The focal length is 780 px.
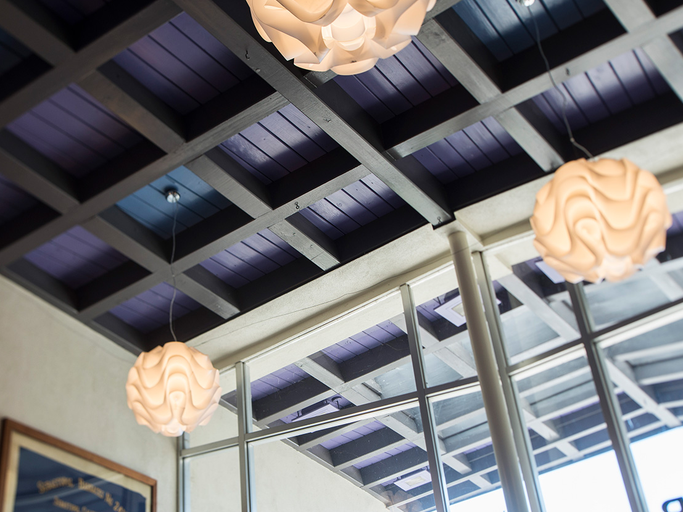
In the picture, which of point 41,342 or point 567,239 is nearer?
point 567,239

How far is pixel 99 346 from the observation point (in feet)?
21.7

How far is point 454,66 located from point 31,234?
3.17m

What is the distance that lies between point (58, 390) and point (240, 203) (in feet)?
7.14

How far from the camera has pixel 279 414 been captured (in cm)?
674

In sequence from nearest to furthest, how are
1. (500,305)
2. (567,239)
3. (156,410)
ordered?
(567,239)
(156,410)
(500,305)

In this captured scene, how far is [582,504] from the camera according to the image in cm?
513

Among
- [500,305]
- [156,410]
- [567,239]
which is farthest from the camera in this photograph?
[500,305]

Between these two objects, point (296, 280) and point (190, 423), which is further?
point (296, 280)

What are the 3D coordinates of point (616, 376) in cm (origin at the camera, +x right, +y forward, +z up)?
(186, 528, -81)

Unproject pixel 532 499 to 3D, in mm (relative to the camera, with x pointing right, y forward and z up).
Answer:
(1296, 5332, -1655)

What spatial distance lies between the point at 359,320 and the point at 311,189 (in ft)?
5.33

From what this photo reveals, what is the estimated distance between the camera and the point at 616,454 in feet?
16.7

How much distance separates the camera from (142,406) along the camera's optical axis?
5.02 metres

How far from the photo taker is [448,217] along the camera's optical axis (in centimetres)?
574

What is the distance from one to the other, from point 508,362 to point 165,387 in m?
2.48

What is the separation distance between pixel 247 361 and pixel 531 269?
274 cm

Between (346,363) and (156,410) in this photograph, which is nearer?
(156,410)

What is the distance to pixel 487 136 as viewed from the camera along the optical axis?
17.7 ft

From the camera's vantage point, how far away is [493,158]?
5594 mm

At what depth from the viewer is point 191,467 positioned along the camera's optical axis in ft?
22.9

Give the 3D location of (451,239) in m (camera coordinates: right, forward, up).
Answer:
(0.84, 5.90, 0.13)

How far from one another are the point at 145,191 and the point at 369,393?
2.38 metres
